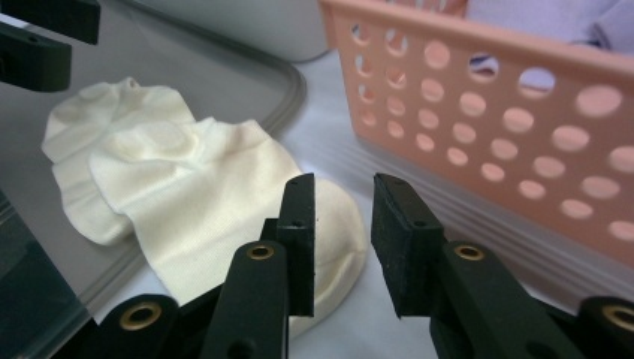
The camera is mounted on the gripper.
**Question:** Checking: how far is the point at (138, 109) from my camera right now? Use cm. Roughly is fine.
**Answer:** 20

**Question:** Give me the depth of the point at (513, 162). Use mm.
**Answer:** 119

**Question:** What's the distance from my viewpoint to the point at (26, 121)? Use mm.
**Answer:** 238

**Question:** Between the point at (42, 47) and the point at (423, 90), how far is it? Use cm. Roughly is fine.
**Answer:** 15

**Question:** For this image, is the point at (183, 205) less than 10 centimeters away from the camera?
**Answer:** No

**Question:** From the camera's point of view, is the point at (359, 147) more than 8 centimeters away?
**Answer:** Yes

